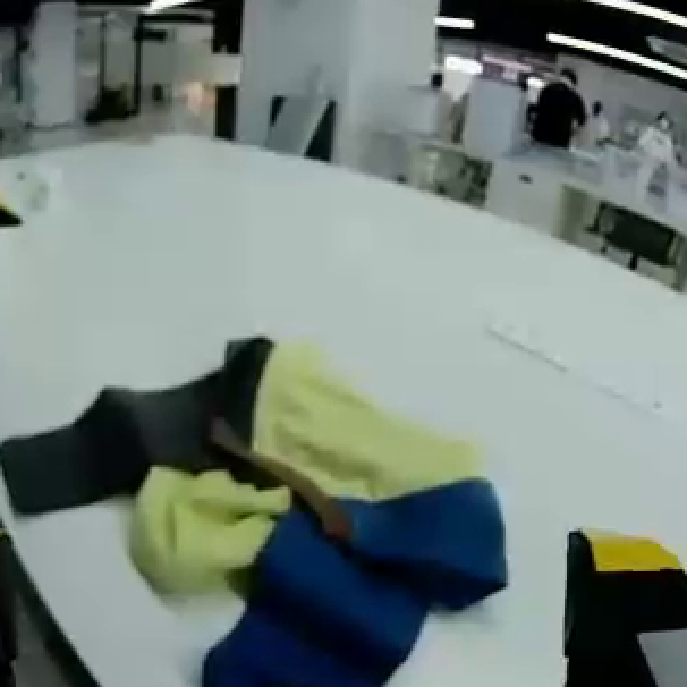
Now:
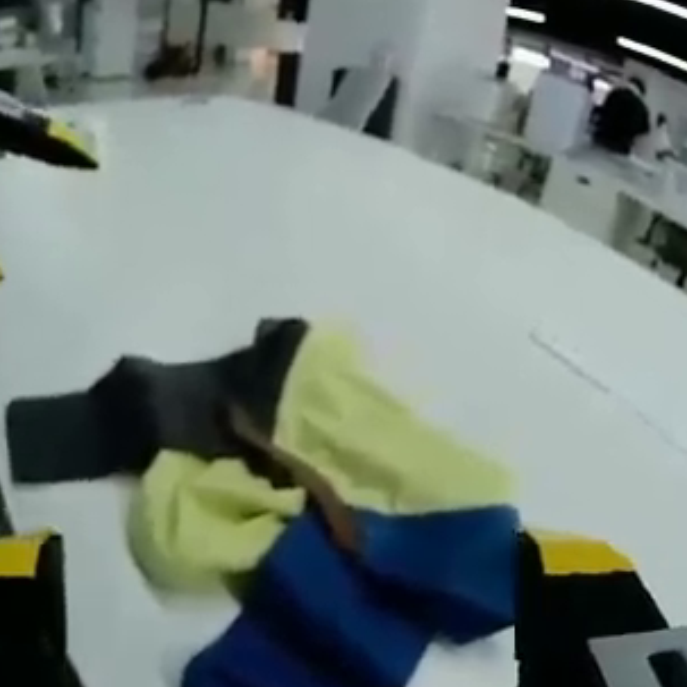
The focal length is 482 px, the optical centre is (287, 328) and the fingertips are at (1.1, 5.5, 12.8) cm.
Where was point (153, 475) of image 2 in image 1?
[146, 492]
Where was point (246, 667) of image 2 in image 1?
[258, 657]
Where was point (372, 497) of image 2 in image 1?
[354, 487]
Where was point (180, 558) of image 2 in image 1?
[181, 565]
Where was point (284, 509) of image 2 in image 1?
[272, 508]
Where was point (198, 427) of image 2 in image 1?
[183, 445]
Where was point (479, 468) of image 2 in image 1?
[449, 449]
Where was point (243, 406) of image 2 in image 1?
[224, 421]
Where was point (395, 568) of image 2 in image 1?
[384, 548]
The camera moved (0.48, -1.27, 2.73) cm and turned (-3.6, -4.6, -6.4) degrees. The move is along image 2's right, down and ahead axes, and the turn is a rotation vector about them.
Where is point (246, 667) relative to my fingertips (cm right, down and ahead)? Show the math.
Same point in image 1: (258, 657)
Lens distortion: too large to triangulate
Depth by eye ≈ 20.7 cm
Right of the camera ≈ -2.2 cm
Down from the camera ≈ 17.8 cm
From the fingertips = (right, down, depth) − fingertips = (-2.2, 17.8, 20.7) − (1.1, 5.5, 12.8) = (-3.3, 12.3, 7.9) cm
Between the fingers? no
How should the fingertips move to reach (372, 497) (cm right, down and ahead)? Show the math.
Same point in image 1: (354, 487)
Lens distortion: small
Corrected for the turn = (354, 487) rotated by (3.6, 4.6, 6.4) degrees = (376, 464)
Parallax in y = 464 − 497 = -33 px
Pixels from centre = 464 − 328 = 136 px
Depth = (focal length × move down − pixels from centre × move ahead) ÷ parallax = (482 × (-1.27) − 136 × 2.73) ÷ (-33) = (-612.14 − 371.28) ÷ (-33) = -983.42 ÷ (-33) = 29.8 cm
Right of the camera ≈ 5.6 cm
Down from the camera ≈ 11.1 cm
From the fingertips = (right, down, depth) − fingertips = (5.6, 11.1, 29.8) − (1.1, 5.5, 12.8) = (4.5, 5.6, 17.0) cm
Between the fingers? no
